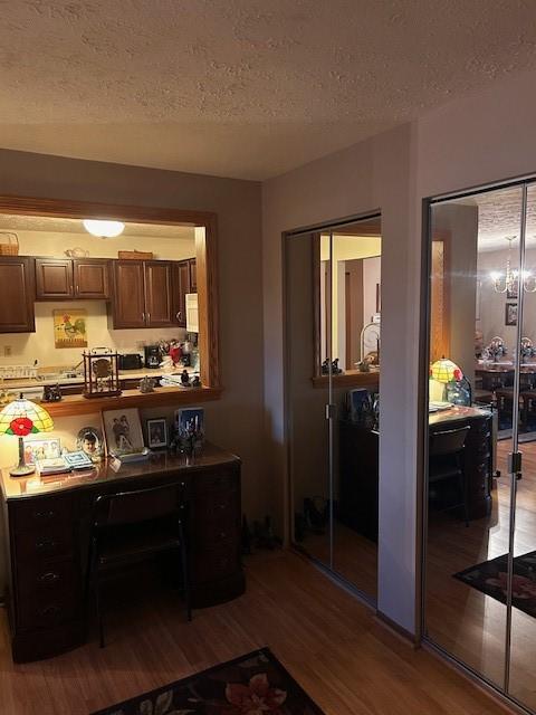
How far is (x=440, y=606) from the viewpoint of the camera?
2619 millimetres

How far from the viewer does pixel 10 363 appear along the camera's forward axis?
571 cm

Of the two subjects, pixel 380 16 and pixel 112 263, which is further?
pixel 112 263

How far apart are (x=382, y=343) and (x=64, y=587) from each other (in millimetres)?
2027

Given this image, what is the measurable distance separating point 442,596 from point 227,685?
3.64 ft

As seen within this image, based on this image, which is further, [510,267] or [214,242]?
[214,242]

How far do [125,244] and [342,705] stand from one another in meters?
5.26

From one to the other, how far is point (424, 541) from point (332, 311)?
141 cm

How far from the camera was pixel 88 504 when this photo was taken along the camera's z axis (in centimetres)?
294

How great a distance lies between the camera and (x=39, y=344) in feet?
19.1

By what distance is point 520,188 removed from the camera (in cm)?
208

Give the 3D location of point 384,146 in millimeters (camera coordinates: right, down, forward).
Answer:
(581, -1049, 2646)

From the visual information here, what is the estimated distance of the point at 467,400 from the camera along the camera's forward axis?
2510 millimetres

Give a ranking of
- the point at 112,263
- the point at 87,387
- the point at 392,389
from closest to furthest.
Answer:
1. the point at 392,389
2. the point at 87,387
3. the point at 112,263

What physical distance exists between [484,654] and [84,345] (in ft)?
16.5

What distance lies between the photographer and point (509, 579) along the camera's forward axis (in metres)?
2.26

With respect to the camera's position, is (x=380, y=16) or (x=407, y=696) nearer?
(x=380, y=16)

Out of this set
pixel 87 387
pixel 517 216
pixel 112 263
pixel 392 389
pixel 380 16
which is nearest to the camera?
pixel 380 16

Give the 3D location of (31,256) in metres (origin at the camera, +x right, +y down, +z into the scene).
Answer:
(-2.44, -1.05, 5.50)

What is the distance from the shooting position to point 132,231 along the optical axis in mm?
6035

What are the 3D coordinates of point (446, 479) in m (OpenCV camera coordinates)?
(0.86, 0.59, 2.57)

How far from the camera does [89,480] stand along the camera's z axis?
273 centimetres

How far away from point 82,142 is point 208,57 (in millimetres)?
1197
